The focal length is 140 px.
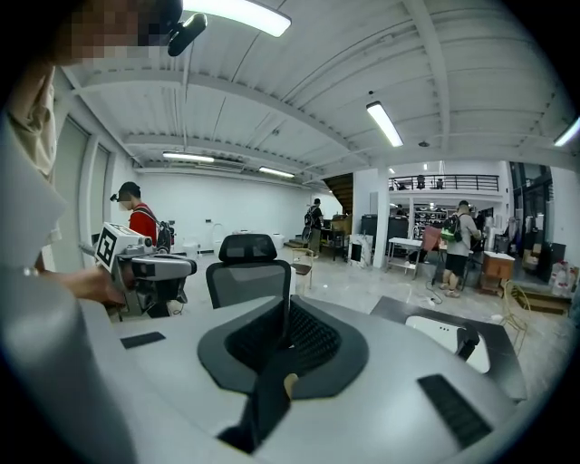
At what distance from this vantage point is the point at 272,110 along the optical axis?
5.179ft

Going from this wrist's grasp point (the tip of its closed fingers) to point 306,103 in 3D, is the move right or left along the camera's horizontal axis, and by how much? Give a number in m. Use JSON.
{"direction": "right", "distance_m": 0.244}

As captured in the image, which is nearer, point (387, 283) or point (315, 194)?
point (387, 283)

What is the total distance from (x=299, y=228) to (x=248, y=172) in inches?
123.89

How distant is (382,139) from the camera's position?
2.24 metres

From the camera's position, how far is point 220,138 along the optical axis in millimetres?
2524

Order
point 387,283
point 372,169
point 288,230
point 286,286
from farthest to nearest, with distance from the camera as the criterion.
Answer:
1. point 288,230
2. point 372,169
3. point 387,283
4. point 286,286

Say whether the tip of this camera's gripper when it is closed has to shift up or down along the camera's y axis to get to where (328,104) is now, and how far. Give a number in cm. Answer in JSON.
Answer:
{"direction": "up", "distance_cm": 194.0}

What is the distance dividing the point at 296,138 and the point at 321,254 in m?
3.47

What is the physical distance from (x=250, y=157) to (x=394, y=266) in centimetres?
478.1

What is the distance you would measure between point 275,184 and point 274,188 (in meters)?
0.19

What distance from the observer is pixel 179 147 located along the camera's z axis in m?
2.30

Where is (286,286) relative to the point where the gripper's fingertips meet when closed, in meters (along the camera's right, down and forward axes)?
(-0.021, 0.322, 0.743)

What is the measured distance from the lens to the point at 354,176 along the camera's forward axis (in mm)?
3896

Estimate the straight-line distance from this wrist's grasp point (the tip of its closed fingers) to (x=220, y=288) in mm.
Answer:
816

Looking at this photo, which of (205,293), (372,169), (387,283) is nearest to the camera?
(205,293)

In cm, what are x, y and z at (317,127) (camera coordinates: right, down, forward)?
(46.2, -177.2, 203.6)

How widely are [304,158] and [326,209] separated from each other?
2798mm

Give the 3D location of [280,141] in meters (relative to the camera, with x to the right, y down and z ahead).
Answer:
(-0.245, -2.029, 2.858)

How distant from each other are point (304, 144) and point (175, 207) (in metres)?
4.16

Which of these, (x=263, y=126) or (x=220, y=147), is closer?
(x=263, y=126)

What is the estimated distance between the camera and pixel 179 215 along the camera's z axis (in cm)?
357.1

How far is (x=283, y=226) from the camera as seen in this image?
5618 mm

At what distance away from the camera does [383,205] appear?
3064mm

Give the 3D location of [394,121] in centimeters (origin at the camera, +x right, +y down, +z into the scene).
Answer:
(176.7, -183.3, 163.1)

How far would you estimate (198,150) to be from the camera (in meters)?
2.89
